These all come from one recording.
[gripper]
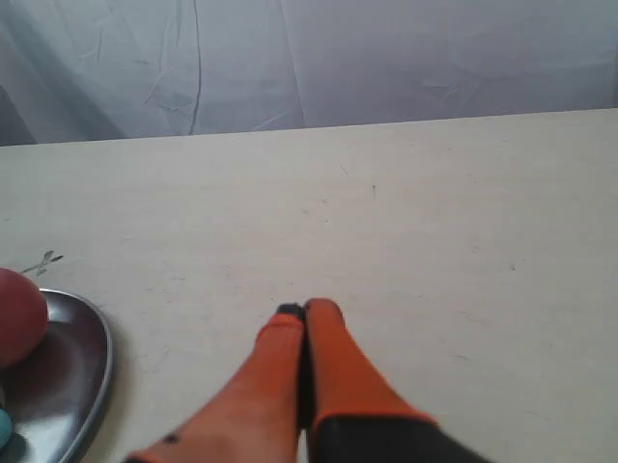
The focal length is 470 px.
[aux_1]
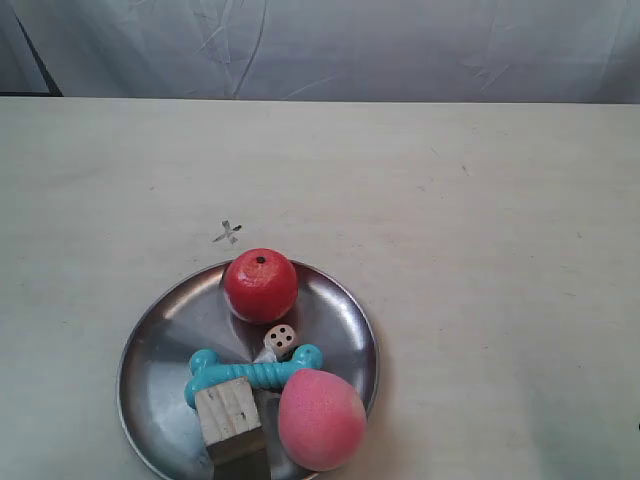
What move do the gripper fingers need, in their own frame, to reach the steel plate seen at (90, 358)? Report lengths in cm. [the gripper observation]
16.4cm left, 16.3cm down, 20.8cm forward

